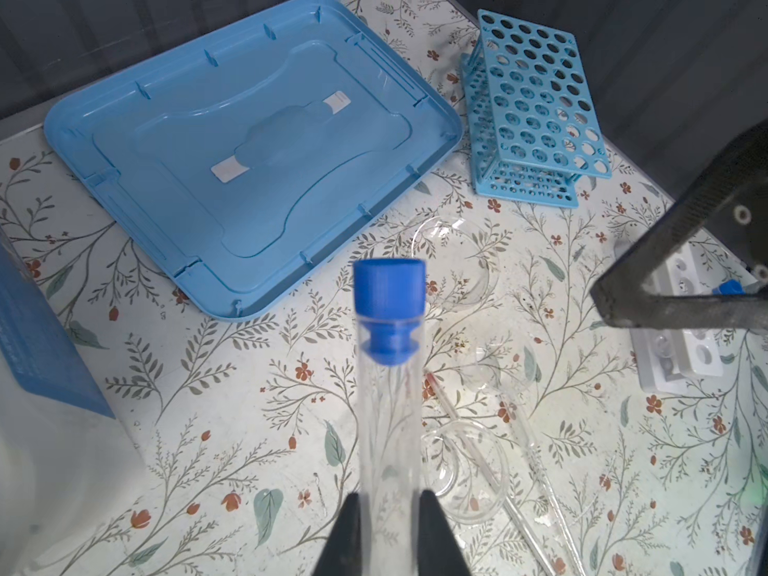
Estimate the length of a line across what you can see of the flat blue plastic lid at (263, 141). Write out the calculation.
Real size ≈ 24.5 cm
Edge pixels: (180, 46), (349, 240)
Size in the image = √((349 - 180)² + (240 - 46)²) = 257 px
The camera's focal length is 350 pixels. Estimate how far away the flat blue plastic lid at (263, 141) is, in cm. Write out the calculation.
Distance = focal length × real size / size in the image = 350 × 24.5 / 257 = 33.4 cm
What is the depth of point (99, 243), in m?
0.282
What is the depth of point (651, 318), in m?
0.120
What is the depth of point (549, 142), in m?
0.361
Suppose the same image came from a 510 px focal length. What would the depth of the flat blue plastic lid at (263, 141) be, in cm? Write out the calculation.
Distance = focal length × real size / size in the image = 510 × 24.5 / 257 = 48.6 cm
